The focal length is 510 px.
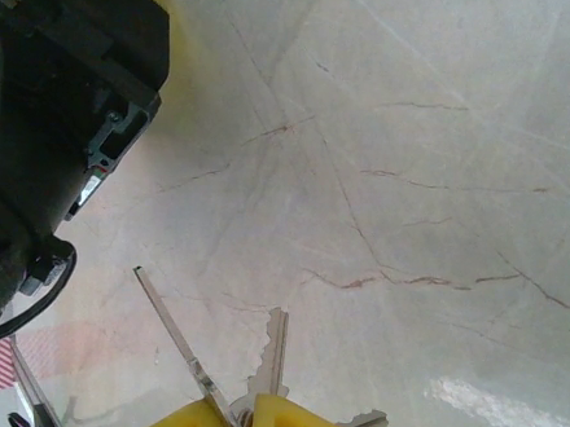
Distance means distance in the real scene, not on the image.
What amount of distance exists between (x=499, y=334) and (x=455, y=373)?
16 millimetres

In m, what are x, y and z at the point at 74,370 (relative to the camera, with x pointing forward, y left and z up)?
(0.416, 0.181, -0.136)

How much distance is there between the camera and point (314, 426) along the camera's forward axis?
78 mm

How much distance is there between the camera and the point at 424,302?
12.6 cm

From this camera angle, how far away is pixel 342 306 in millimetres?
148

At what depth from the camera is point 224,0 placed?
0.18 m

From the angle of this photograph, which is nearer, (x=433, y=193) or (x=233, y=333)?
(x=433, y=193)

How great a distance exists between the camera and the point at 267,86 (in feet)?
0.55

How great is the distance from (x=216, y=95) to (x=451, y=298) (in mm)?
116

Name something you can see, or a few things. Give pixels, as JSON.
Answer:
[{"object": "key", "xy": [188, 360]}]

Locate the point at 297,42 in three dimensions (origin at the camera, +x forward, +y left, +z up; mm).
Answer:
(154, -3, 51)

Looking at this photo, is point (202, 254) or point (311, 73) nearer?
point (311, 73)

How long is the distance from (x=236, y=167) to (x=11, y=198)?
0.255ft

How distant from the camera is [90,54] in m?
0.16

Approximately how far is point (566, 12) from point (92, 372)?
37.0 cm

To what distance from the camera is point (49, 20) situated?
6.37 inches

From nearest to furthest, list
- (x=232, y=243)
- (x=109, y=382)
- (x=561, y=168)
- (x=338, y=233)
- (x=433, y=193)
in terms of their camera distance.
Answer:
(x=561, y=168), (x=433, y=193), (x=338, y=233), (x=232, y=243), (x=109, y=382)

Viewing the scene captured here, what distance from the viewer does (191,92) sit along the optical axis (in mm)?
208
